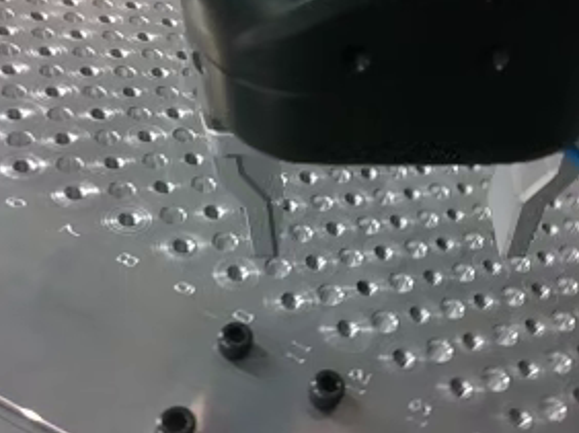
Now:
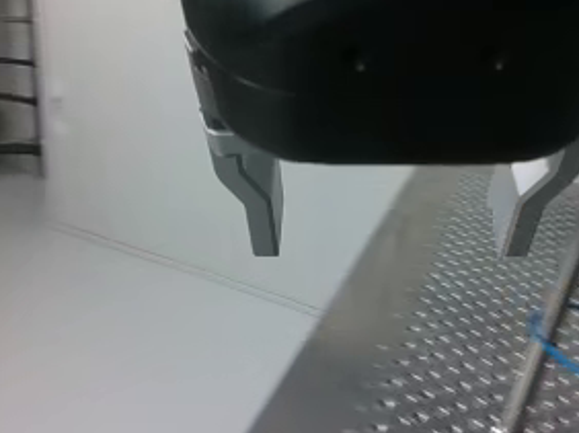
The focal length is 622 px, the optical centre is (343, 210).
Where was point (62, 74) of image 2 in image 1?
out of view
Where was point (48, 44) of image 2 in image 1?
out of view
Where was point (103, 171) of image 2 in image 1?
out of view
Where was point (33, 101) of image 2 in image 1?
out of view
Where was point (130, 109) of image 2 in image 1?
out of view
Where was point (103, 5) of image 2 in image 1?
out of view
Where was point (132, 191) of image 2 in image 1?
out of view
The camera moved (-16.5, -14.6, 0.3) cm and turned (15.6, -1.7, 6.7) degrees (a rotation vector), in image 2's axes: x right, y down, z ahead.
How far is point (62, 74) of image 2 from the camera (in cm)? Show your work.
Same point in image 1: out of view, so can't triangulate
Depth by eye ≈ 149.1 cm
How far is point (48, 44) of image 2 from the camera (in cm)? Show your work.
Same point in image 1: out of view, so can't triangulate
Depth by eye ≈ 146.7 cm
